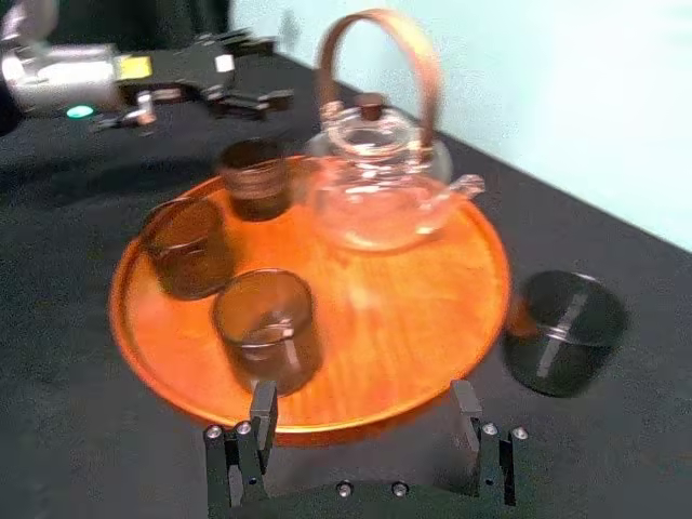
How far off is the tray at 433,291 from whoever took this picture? 35.1 cm
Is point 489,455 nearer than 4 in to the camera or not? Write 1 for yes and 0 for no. 0
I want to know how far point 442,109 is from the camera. 57.7 cm
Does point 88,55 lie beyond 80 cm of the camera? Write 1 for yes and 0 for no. 0
